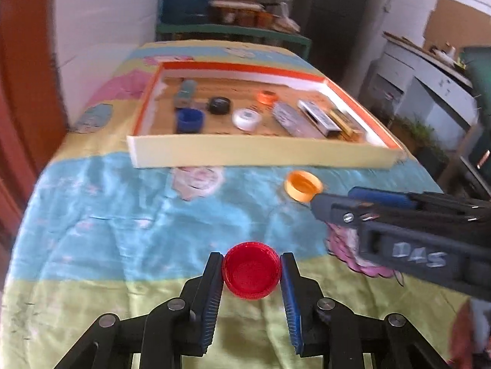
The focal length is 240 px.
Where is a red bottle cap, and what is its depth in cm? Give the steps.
Position in the image: (252, 266)
Edge pixels: (251, 241), (251, 299)
Size in pixels = 299 − 241 = 58 px
True size ≈ 3.0 cm
Depth = focal length × true size / size in pixels = 240 × 3.0 / 58 = 12.4 cm
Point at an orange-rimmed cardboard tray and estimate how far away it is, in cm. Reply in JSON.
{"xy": [153, 147], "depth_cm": 17.7}
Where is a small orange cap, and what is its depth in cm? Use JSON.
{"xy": [303, 185], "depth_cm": 20.3}
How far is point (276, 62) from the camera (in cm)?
52.4
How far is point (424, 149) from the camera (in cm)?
107.9
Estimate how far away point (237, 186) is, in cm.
19.5
